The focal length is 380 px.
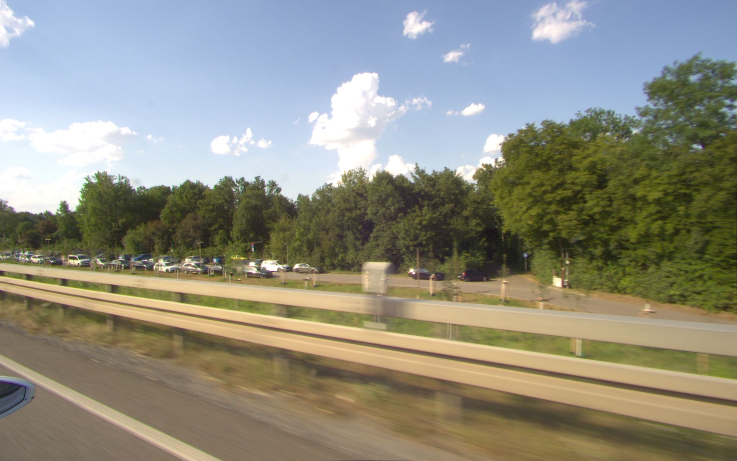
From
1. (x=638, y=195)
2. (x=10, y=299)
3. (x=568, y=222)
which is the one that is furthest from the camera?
(x=568, y=222)

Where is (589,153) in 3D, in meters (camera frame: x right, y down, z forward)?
(21.16, -7.72, 36.25)

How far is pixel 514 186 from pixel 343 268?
2638cm

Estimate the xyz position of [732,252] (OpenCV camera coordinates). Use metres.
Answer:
(25.11, 0.97, 25.99)

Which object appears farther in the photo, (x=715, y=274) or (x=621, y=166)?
(x=621, y=166)

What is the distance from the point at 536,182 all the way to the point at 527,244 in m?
16.8

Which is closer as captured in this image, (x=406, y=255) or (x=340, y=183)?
(x=406, y=255)

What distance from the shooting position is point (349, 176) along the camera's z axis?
253 ft

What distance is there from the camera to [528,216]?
3708 centimetres

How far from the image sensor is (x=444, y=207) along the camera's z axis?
52.0 m

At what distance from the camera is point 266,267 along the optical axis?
57410mm

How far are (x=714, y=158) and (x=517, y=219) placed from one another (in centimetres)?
1669

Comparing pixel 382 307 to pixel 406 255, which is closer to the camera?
pixel 382 307

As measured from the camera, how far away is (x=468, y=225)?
52107 mm

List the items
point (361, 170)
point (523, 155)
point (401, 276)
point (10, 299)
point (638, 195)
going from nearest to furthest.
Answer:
point (10, 299)
point (638, 195)
point (523, 155)
point (401, 276)
point (361, 170)

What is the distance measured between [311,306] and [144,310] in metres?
23.7

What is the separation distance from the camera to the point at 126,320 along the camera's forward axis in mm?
7335

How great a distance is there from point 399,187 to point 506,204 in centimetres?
1495

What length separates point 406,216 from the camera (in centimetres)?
5275

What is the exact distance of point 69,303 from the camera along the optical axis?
24.6ft

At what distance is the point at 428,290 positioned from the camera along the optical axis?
132ft

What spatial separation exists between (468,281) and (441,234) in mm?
11656

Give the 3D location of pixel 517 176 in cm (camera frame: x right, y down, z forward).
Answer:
(1589, -623, 4033)
